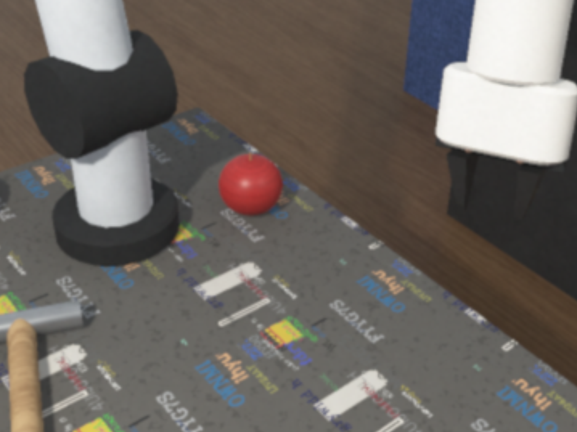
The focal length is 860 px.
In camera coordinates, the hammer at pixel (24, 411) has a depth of 0.757 m.
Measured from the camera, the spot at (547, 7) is 0.489 m away.
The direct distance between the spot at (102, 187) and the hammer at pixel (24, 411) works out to 0.252 m.
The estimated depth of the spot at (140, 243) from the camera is 0.936 m.
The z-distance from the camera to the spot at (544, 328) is 2.023 m.
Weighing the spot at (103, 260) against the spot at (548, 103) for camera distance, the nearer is the spot at (548, 103).
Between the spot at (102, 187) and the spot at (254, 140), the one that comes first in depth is the spot at (102, 187).
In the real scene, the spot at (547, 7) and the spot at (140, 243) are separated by 0.563 m, point to point.
